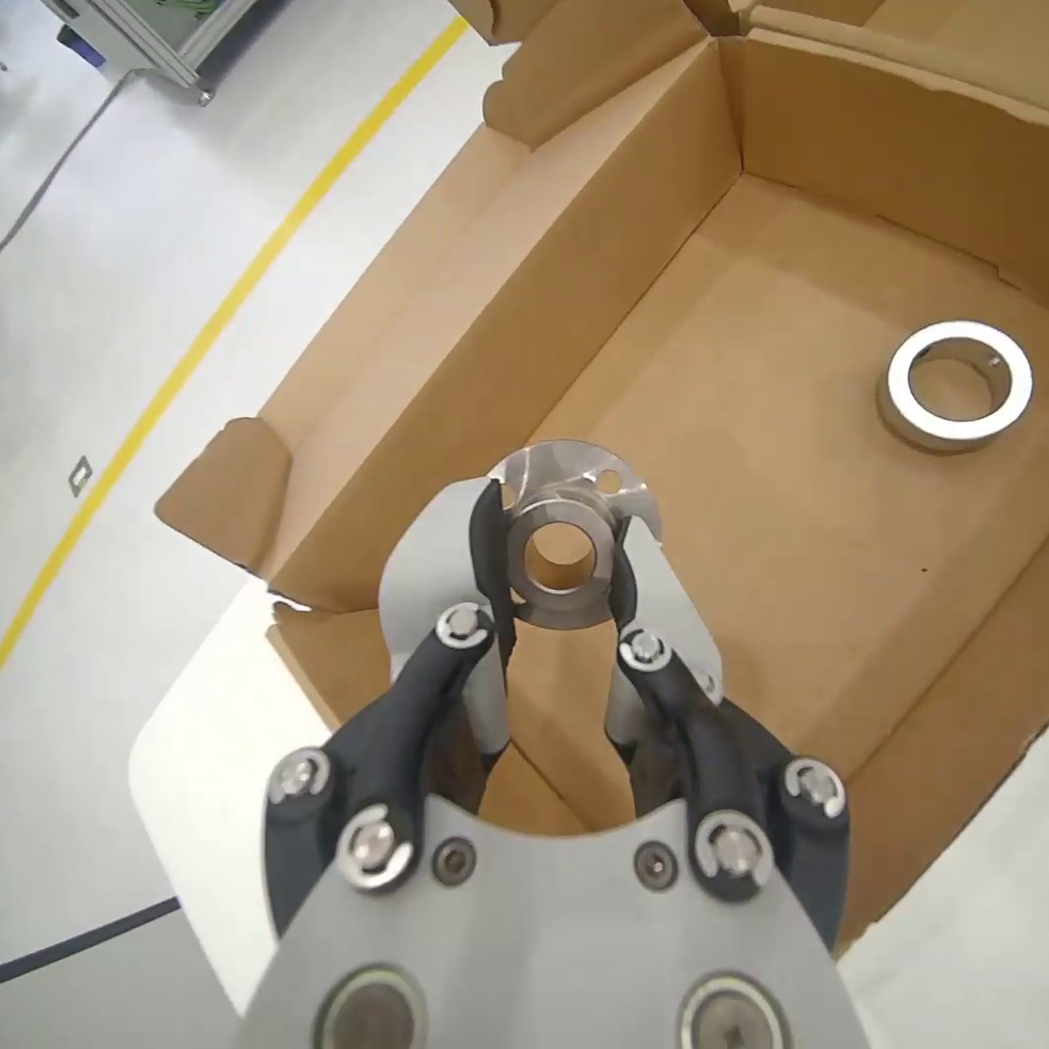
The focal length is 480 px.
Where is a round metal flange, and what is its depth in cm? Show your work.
Position in the image: (991, 351)
Edges: (892, 357), (1018, 417)
Apparent size = √((1018 − 892)² + (417 − 357)²) = 140 px
Actual size ≈ 4.9 cm
Depth = focal length × actual size ÷ apparent size = 480 × 4.9 ÷ 140 = 16.8 cm
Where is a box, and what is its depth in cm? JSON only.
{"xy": [682, 249], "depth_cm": 24.2}
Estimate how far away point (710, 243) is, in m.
0.24
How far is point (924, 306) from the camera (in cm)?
19.5
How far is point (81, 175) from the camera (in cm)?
208.3
